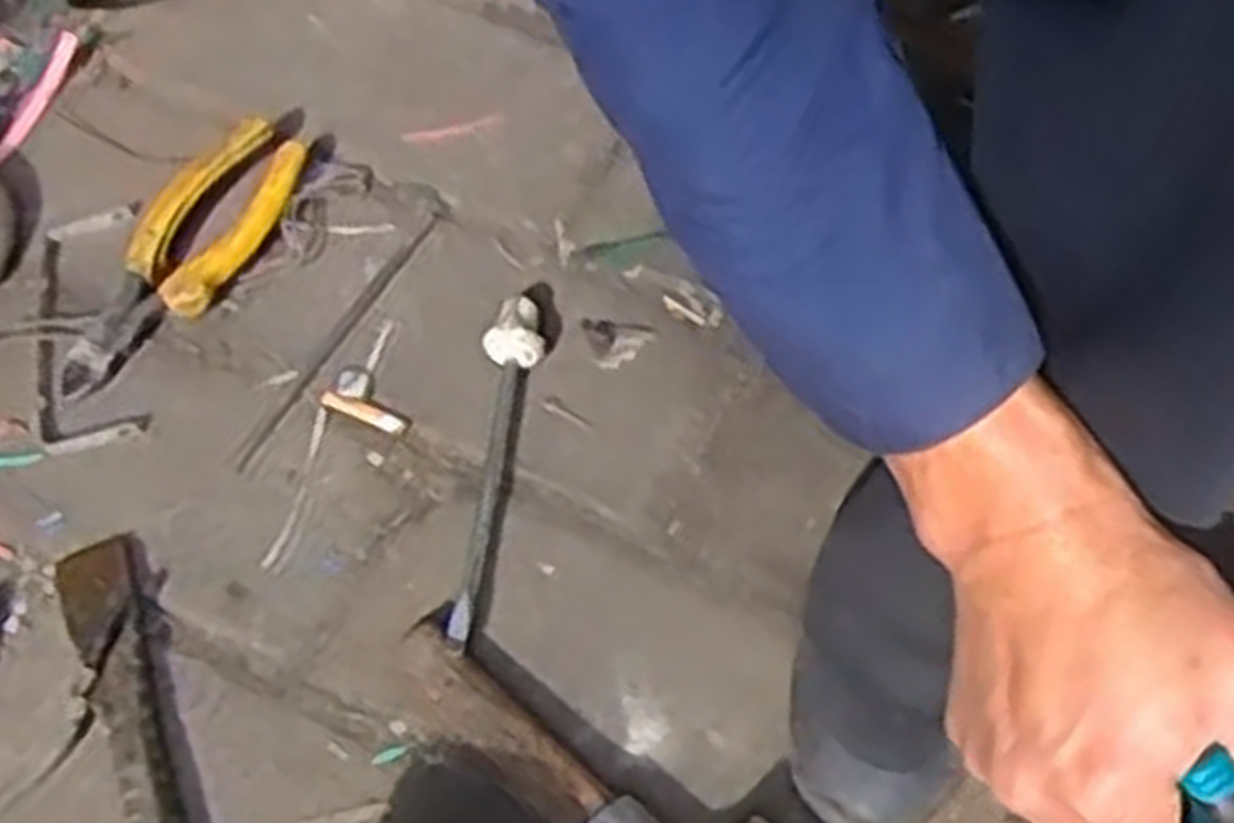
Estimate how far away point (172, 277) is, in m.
0.684
